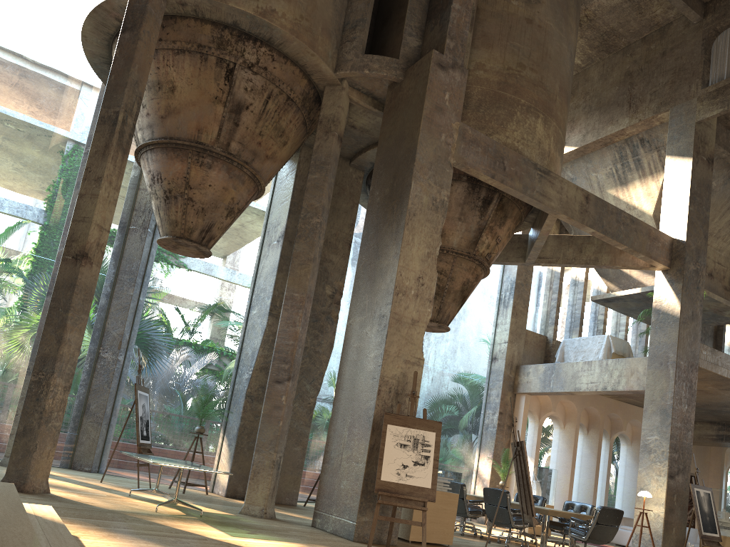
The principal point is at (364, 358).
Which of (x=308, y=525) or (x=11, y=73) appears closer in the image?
(x=308, y=525)

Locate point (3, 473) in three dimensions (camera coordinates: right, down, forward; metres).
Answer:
(-4.81, 1.54, 8.32)

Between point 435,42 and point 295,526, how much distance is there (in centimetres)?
687

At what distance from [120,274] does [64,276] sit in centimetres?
446

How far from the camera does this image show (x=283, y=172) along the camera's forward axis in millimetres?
11766

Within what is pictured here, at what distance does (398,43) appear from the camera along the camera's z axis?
11.2 m

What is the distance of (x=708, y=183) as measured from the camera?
12825 mm

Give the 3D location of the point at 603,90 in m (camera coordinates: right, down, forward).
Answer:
(5.75, -6.47, 15.10)

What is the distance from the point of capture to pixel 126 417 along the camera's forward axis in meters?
40.4

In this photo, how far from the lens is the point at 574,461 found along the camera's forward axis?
53.9 ft

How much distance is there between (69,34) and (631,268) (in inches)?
883

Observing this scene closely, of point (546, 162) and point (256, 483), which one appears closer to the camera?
point (256, 483)

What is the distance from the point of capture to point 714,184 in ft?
48.9

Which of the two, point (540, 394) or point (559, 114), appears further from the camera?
point (540, 394)

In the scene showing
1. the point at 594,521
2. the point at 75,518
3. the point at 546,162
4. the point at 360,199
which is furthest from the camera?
the point at 360,199

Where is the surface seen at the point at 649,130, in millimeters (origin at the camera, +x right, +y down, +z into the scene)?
(6440, -5148, 14167)

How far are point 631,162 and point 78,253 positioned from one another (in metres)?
12.7

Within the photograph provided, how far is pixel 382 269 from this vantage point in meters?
8.19

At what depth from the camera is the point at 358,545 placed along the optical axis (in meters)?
7.01

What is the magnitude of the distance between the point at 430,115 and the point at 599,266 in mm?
6244

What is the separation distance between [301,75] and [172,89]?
1.84 metres

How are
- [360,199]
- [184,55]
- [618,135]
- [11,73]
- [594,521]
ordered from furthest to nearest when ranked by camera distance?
[11,73] → [618,135] → [360,199] → [594,521] → [184,55]

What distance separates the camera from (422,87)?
841cm
